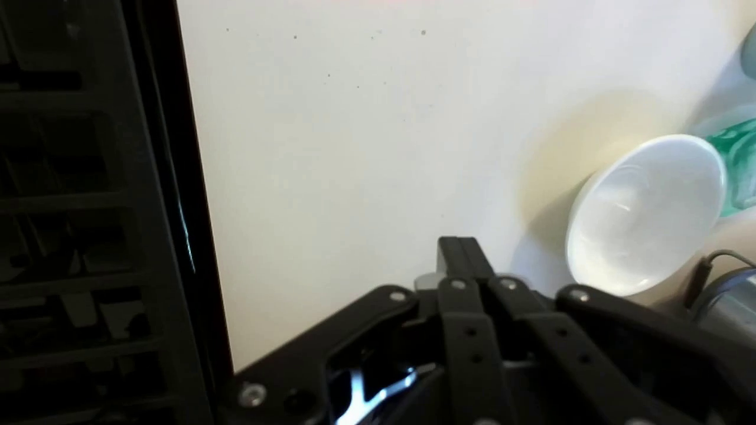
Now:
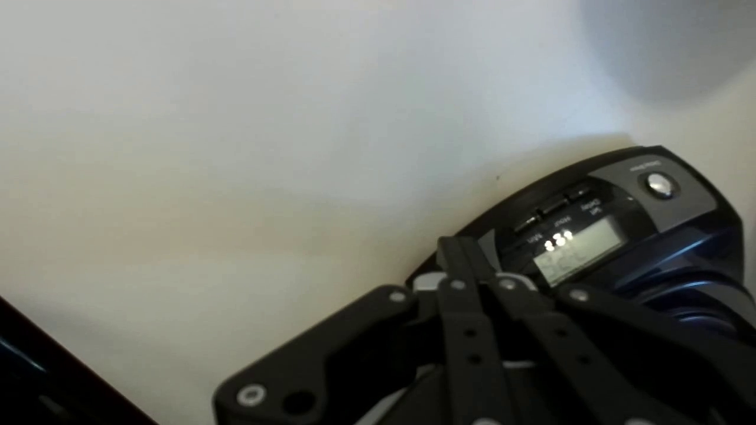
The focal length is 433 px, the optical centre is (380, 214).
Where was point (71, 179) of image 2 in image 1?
[280, 267]
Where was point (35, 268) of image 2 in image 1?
[242, 295]
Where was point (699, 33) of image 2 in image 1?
hidden
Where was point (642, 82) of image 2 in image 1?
hidden
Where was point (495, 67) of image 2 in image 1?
hidden
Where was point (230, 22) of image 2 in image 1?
[371, 234]
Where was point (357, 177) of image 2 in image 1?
hidden
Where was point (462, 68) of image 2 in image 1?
hidden
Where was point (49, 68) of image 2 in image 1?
[301, 230]
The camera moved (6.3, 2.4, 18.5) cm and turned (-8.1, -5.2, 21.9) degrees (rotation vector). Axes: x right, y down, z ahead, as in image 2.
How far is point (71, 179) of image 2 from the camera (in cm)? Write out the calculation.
Same point in image 1: (280, 267)
Lens distortion: small
With the camera's turn undone = (280, 267) rotated by (8.1, 5.2, -21.9) degrees = (335, 232)
Disparity in x = 335 − 71 = 264 px
Pixels from centre = 335 − 380 = -45 px
Depth = (focal length × move right − pixels from centre × move ahead) ÷ disparity = (433 × 6.3 − (-45) × 18.5) ÷ 264 = (2727.9 − (-832.5)) ÷ 264 = 3560.4 ÷ 264 = 13.5 cm
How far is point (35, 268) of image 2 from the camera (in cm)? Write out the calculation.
Same point in image 1: (242, 295)
Lens distortion: small
With the camera's turn undone = (242, 295) rotated by (8.1, 5.2, -21.9) degrees = (313, 269)
Disparity in x = 313 − 35 = 278 px
Pixels from centre = 313 − 380 = -67 px
Depth = (focal length × move right − pixels from centre × move ahead) ÷ disparity = (433 × 6.3 − (-67) × 18.5) ÷ 278 = (2727.9 − (-1239.5)) ÷ 278 = 3967.4 ÷ 278 = 14.3 cm
